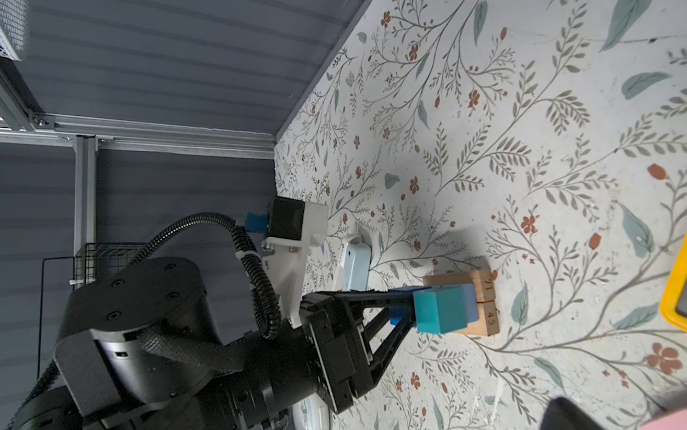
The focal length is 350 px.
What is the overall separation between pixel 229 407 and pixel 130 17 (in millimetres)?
503

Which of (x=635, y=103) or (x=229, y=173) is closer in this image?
(x=635, y=103)

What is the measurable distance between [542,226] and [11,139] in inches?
35.21

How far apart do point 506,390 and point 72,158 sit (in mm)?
848

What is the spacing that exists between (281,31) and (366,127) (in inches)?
8.70

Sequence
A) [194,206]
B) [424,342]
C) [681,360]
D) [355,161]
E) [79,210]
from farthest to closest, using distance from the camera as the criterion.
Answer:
[194,206], [79,210], [355,161], [424,342], [681,360]

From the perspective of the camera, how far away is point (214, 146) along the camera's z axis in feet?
2.805

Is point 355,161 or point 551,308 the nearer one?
point 551,308

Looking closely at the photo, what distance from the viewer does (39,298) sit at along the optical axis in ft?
2.225

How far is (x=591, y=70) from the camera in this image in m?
0.210

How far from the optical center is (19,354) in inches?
25.67

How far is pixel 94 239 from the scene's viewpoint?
2.389 ft

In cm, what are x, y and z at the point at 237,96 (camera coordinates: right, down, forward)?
(-21.0, -22.3, 73.0)

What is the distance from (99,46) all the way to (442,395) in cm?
64.3

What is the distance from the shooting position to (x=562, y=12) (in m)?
0.226

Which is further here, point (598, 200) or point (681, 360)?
point (598, 200)

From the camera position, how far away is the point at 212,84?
67.7 cm

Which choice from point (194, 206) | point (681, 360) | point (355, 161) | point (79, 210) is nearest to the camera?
point (681, 360)

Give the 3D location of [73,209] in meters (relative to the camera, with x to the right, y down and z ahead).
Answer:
(-0.518, -0.011, 0.729)

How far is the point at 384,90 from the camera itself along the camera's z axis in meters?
0.426

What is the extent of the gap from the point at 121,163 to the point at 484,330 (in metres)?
0.796

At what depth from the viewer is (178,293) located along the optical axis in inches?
7.86

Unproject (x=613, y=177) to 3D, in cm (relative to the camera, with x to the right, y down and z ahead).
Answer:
(16.4, -2.1, 20.0)
